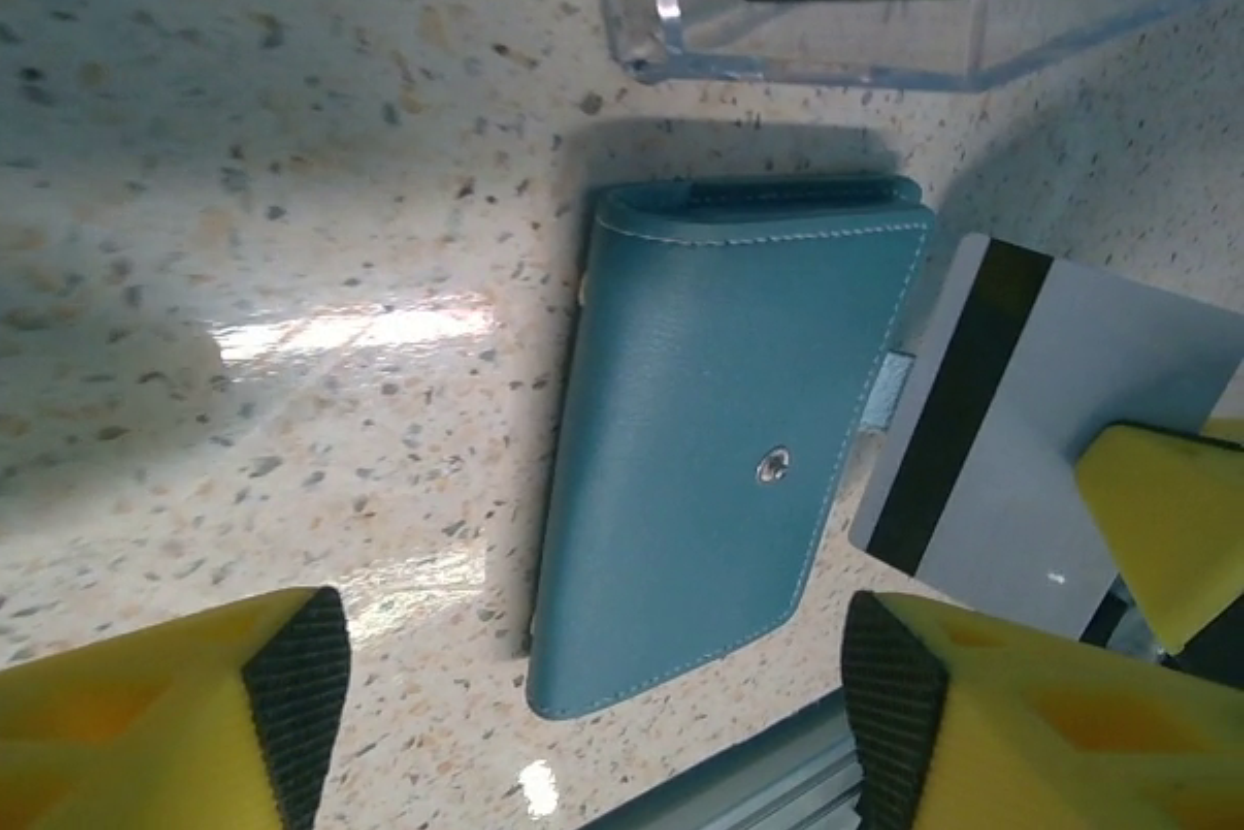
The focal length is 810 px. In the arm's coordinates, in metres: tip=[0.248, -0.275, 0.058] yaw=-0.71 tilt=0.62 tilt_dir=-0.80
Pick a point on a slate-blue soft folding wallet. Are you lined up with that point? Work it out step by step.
Slate-blue soft folding wallet: at (741, 300)
Where the gripper would land if it went straight down: (421, 429)
Error right in the picture ≈ 0.051 m
Error up in the picture ≈ 0.015 m
Picture right, in the arm's axes = (cos(yaw), sin(yaw)) = (cos(-0.71), sin(-0.71)) = (0.758, -0.652)
Picture up, in the arm's axes = (-sin(yaw), cos(yaw)) = (0.652, 0.758)
Move = error right × picture right + error up × picture up = 0.051 × (0.758, -0.652) + 0.015 × (0.652, 0.758) = (0.048, -0.022) m
Target = tip + move = (0.248, -0.275) + (0.048, -0.022) = (0.296, -0.297) m
Distance to move = √(0.048² + (-0.022)²) = 0.053 m
Lined up (within 0.02 m)? 0.053 ≥ 0.02, so no
